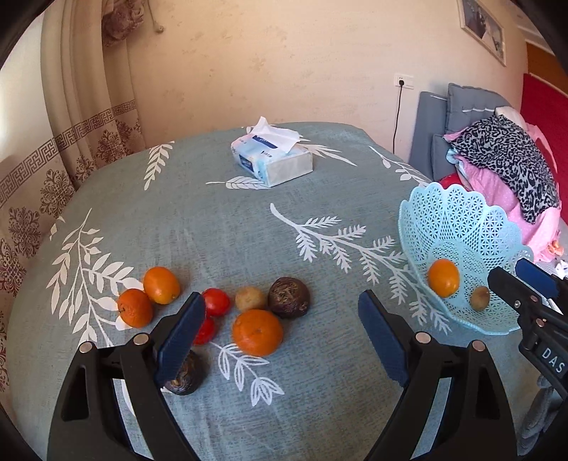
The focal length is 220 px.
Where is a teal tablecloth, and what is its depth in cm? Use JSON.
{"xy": [213, 226], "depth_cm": 27.4}
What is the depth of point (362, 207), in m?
0.297
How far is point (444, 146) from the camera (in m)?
1.039
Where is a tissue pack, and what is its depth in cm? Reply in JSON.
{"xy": [273, 159], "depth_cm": 30.8}
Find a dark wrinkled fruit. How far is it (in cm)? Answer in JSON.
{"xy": [185, 378], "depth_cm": 13.0}
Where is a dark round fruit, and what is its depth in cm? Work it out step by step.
Position in the image: (288, 297)
Endpoints: (267, 297), (310, 297)
Size in the image = 310 - 267 = 43 px
Real size: about 3.7 cm
Distance = focal length * real size / size in the image = 220 * 3.7 / 43 = 18.9 cm
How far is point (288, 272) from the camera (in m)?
0.224
